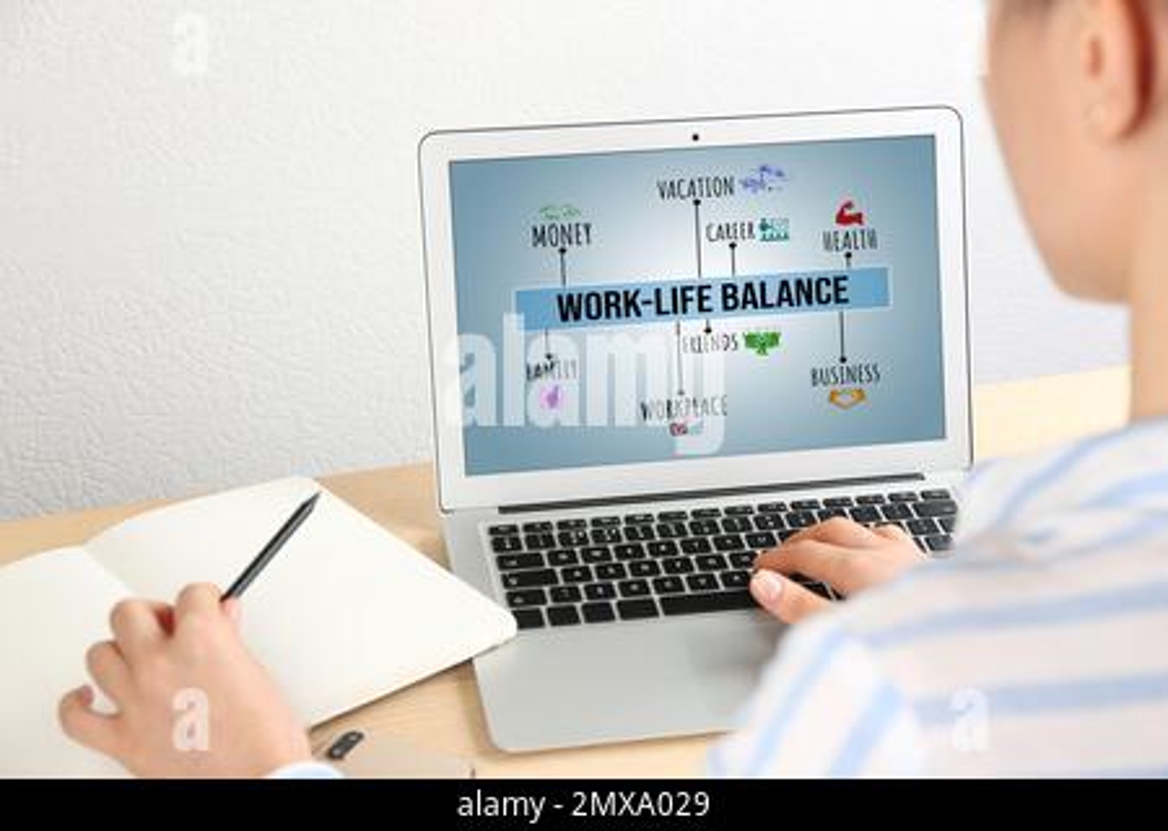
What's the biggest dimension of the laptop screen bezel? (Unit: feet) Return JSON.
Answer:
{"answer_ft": 1.0}
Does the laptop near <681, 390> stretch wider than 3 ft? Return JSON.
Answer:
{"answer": false}
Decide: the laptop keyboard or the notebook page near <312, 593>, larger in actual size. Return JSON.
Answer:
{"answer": "laptop keyboard"}
